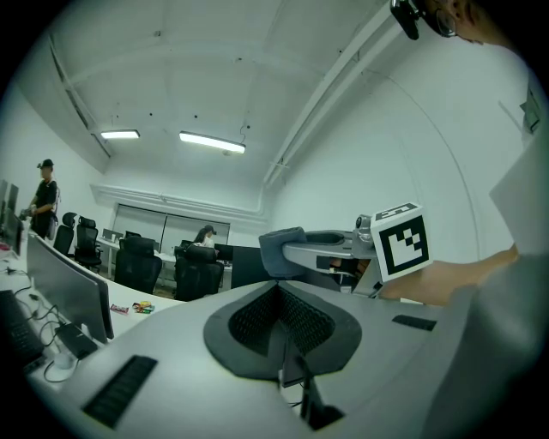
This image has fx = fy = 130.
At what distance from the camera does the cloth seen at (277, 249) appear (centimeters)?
19.9cm

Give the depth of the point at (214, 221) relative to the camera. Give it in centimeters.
336.9cm

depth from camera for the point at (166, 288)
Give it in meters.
2.332m

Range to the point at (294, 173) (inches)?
103.0in

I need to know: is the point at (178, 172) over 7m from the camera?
Nope

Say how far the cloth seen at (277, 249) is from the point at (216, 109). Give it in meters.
2.783m

